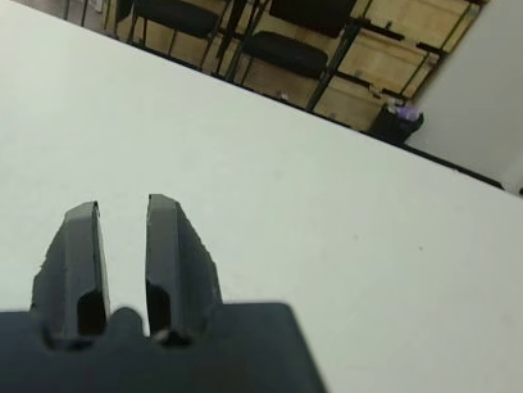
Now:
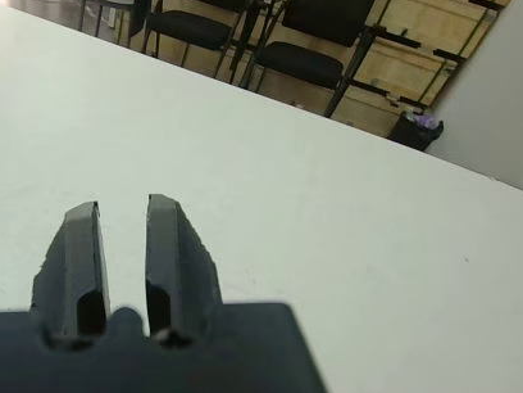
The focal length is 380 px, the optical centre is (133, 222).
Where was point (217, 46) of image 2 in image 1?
[204, 34]
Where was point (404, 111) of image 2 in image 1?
[386, 102]
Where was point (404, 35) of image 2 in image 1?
[388, 27]
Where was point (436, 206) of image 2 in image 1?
[402, 198]
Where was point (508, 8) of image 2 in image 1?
[490, 3]
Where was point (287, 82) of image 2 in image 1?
[274, 73]
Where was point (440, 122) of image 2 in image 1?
[420, 114]
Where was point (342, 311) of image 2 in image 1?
[305, 297]
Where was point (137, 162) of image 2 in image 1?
[117, 153]
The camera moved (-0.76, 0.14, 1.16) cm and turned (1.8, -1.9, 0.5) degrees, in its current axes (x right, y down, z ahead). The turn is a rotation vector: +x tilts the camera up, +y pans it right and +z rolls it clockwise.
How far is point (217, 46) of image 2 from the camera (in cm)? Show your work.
Same point in image 1: (204, 34)
Lens distortion: small
Without the rotation = (204, 34) rotated by (-1.8, 1.9, -0.5) degrees = (214, 47)
Shift in x = 214 - 217 = -3 px, too small to triangulate
Depth ≈ 210.8 cm
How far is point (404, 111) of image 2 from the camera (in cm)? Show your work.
Same point in image 1: (386, 102)
Lens distortion: small
Without the rotation = (386, 102) rotated by (-1.8, 1.9, -0.5) degrees = (401, 110)
Shift in x = 401 - 404 = -3 px, too small to triangulate
Depth ≈ 224.8 cm
